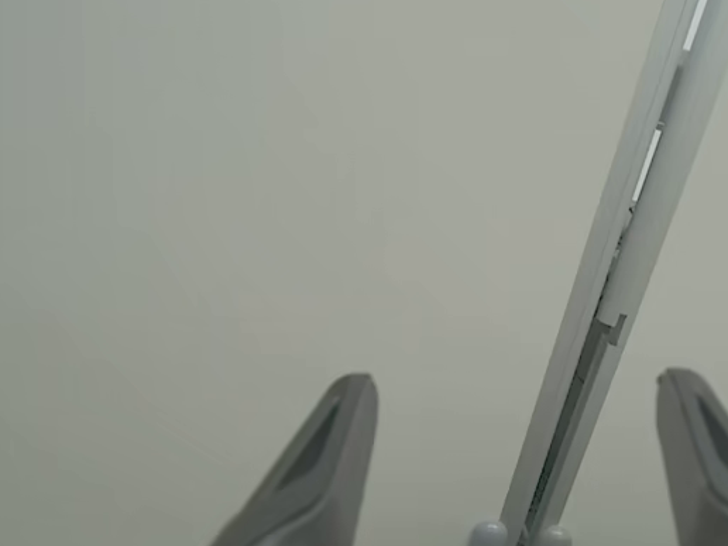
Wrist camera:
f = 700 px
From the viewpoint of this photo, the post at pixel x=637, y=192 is 63.2 centimetres away.
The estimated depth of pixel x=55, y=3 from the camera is 60.6 centimetres.
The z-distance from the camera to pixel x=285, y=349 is 68.7 centimetres.
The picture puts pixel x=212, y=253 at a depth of 66.1 centimetres.
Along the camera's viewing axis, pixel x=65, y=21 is 61.0 centimetres out.
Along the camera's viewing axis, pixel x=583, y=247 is 64.6 centimetres out.
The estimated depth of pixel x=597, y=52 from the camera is 59.2 centimetres.
